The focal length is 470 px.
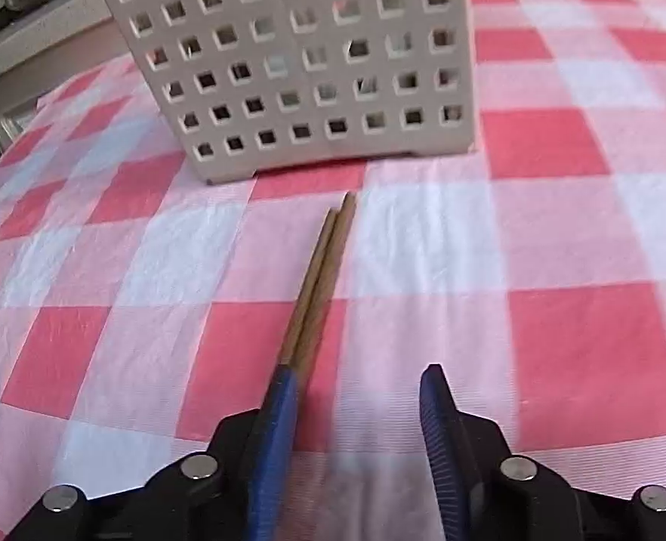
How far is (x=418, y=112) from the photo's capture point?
0.192 m

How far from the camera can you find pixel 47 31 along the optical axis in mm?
431

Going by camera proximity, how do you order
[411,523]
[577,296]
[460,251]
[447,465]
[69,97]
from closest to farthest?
[447,465], [411,523], [577,296], [460,251], [69,97]

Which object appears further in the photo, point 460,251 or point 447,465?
point 460,251

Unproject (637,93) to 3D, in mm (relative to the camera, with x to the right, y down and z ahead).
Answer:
(171, -100, 209)

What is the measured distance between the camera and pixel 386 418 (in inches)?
5.40

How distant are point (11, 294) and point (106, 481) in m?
0.153

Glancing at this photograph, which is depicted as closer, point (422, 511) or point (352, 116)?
point (422, 511)

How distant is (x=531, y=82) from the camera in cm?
23.4

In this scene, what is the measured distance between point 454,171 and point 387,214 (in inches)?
1.50

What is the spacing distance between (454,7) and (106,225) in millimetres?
211

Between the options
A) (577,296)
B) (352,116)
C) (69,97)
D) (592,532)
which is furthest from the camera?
(69,97)

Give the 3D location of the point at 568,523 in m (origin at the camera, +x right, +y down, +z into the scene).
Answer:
(0.037, 0.041, 0.060)

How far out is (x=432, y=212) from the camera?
0.186 m

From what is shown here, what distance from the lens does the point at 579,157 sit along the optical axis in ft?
0.615

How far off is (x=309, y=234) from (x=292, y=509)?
0.365ft

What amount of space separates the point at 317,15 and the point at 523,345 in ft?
0.459

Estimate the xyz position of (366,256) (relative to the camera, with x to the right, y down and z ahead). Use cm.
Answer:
(1.3, -0.5, 18.0)

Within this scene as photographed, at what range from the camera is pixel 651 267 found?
14.3 centimetres

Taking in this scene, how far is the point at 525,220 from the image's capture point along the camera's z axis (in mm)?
172

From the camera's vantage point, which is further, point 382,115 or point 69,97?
point 69,97

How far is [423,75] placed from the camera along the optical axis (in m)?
0.175

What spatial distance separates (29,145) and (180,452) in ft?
1.307
